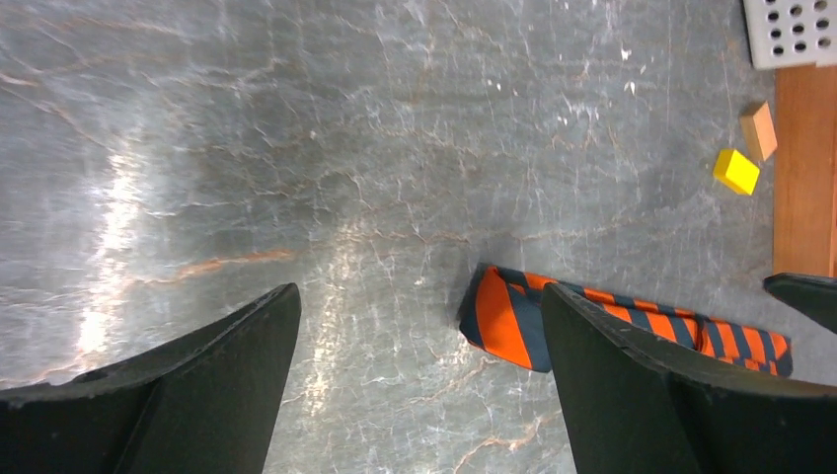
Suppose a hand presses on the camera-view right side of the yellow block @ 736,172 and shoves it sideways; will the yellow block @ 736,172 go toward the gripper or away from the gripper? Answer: Toward the gripper
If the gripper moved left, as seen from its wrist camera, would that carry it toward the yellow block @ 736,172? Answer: No
